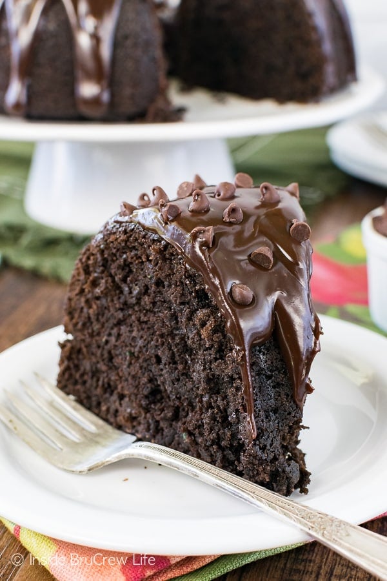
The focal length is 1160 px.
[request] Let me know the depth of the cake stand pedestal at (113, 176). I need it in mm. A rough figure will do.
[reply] 635 millimetres.
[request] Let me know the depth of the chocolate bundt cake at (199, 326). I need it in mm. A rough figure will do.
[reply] 363 millimetres.
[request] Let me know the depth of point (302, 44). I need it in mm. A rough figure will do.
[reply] 654 millimetres.
